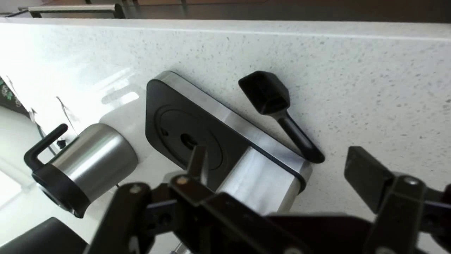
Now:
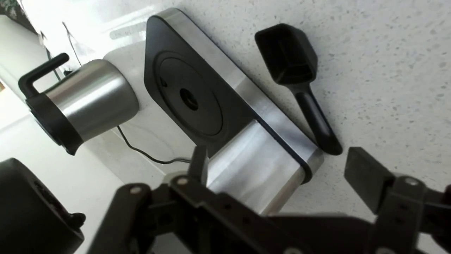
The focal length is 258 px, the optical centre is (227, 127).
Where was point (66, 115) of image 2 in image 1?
[73, 179]
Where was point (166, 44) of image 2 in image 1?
[164, 100]
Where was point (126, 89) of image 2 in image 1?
[125, 146]
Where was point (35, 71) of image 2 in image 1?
[39, 144]
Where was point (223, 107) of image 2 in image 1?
[221, 142]
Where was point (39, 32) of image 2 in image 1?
[30, 110]
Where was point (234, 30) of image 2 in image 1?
[219, 80]
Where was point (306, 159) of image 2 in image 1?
[298, 171]
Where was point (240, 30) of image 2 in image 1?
[224, 79]
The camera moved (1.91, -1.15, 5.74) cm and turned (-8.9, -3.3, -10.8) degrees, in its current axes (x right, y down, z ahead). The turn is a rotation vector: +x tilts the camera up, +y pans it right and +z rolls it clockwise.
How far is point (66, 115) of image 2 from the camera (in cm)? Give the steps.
Same point in image 1: (73, 179)
Lens distortion: small
With the camera's turn undone = (73, 179) rotated by (8.9, 3.3, 10.8) degrees = (91, 111)
Disparity in x = 91 − 66 = 25 px
Pixels from centre = 91 − 227 = -136 px
Depth = (focal length × move right − pixels from centre × move ahead) / disparity = (258 × 1.91 − (-136) × 5.74) / 25 = (492.78 − (-780.64)) / 25 = 1273.42 / 25 = 50.9 cm
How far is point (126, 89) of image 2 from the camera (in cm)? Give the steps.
Same point in image 1: (125, 146)
Lens distortion: small
With the camera's turn undone = (125, 146) rotated by (8.9, 3.3, 10.8) degrees = (143, 88)
Disparity in x = 143 − 126 = 17 px
Pixels from centre = 143 − 227 = -84 px
Depth = (focal length × move right − pixels from centre × move ahead) / disparity = (258 × 1.91 − (-84) × 5.74) / 17 = (492.78 − (-482.16)) / 17 = 974.94 / 17 = 57.3 cm
